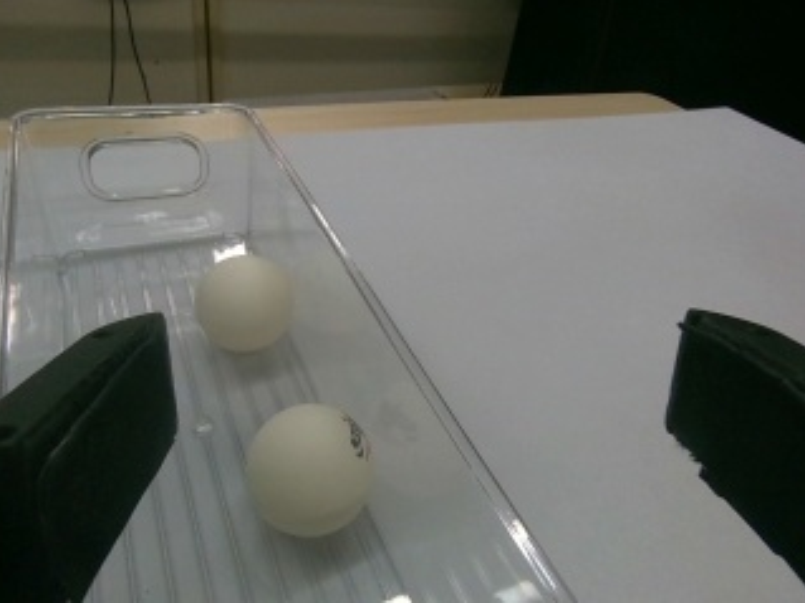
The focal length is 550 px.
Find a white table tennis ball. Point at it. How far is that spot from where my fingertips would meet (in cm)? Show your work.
Where the fingertips would meet: pixel (412, 336), depth ≈ 11.4 cm
White table tennis ball: pixel (309, 455), depth ≈ 16.0 cm
Ahead = object depth - fingertip depth = 16.0 - 11.4 = 4.6 cm
Right of the fingertips ≈ -2.6 cm
Down from the fingertips ≈ 3.8 cm
Distance = sqrt(ahead^2 + right^2 + down^2) = sqrt(4.6^2 + (-2.6)^2 + 3.8^2) = 6.5 cm
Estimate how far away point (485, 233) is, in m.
0.345
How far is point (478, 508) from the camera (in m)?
0.135
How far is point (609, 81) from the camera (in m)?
1.281
